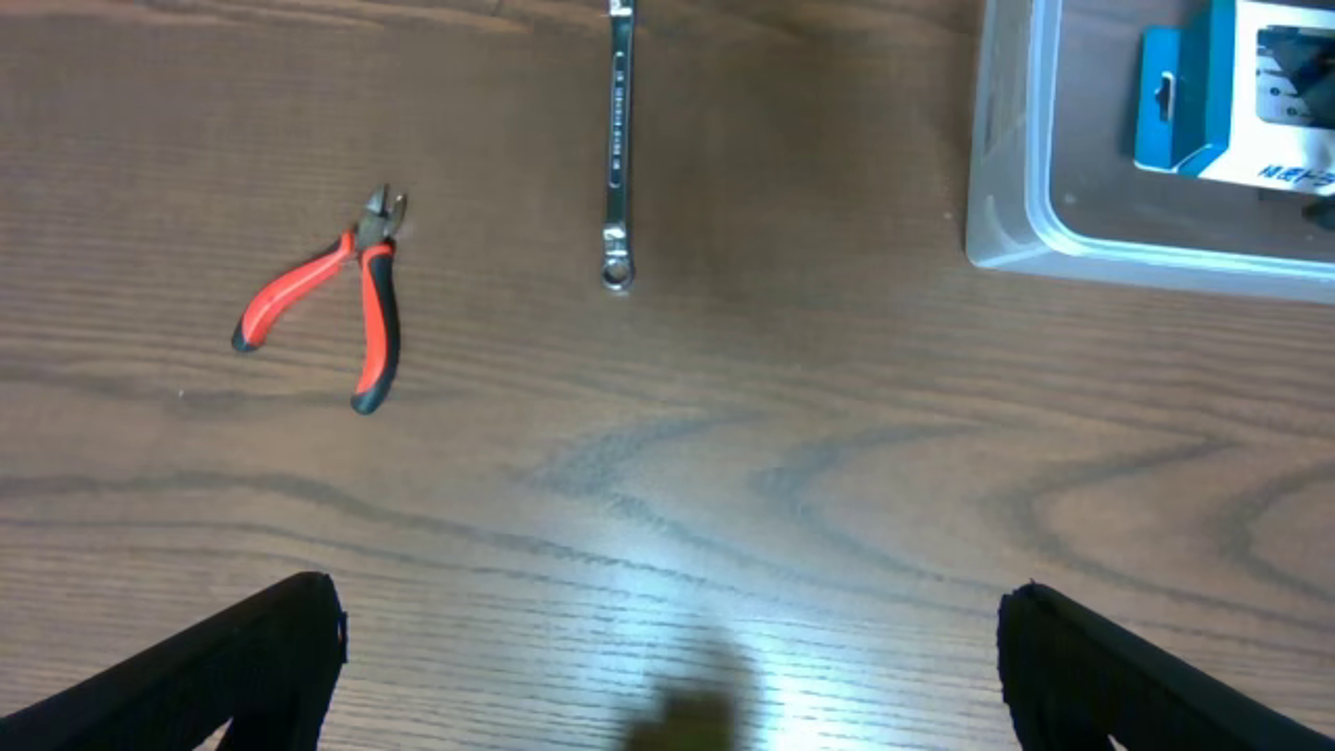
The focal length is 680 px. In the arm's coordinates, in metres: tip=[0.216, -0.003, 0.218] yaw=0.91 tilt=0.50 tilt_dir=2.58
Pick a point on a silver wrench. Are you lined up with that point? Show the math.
Silver wrench: at (618, 261)
Going straight down, the gripper lands at: (695, 468)
Gap right in the picture ≈ -0.038 m
Gap up in the picture ≈ 0.098 m
Picture right, in the arm's axes = (cos(yaw), sin(yaw)) = (cos(0.91), sin(0.91)) = (0.614, 0.790)
Picture up, in the arm's axes = (-sin(yaw), cos(yaw)) = (-0.790, 0.614)
Move = gap right × picture right + gap up × picture up = -0.038 × (0.614, 0.790) + 0.098 × (-0.790, 0.614) = (-0.101, 0.030) m
New position = tip + move = (0.216, -0.003) + (-0.101, 0.030) = (0.115, 0.027) m
Distance to move = √((-0.101)² + 0.030²) = 0.105 m
Lined up (within 0.02 m)? 0.105 ≥ 0.02, so no
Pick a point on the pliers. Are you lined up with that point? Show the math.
Pliers: at (363, 247)
Going straight down, the gripper lands at: (695, 468)
Gap right in the picture ≈ -0.166 m
Gap up in the picture ≈ 0.106 m
Picture right, in the arm's axes = (cos(yaw), sin(yaw)) = (cos(0.91), sin(0.91)) = (0.614, 0.790)
Picture up, in the arm's axes = (-sin(yaw), cos(yaw)) = (-0.790, 0.614)
Move = gap right × picture right + gap up × picture up = -0.166 × (0.614, 0.790) + 0.106 × (-0.790, 0.614) = (-0.186, -0.066) m
New position = tip + move = (0.216, -0.003) + (-0.186, -0.066) = (0.030, -0.069) m
Distance to move = √((-0.186)² + (-0.066)²) = 0.197 m
Lined up (within 0.02 m)? 0.197 ≥ 0.02, so no
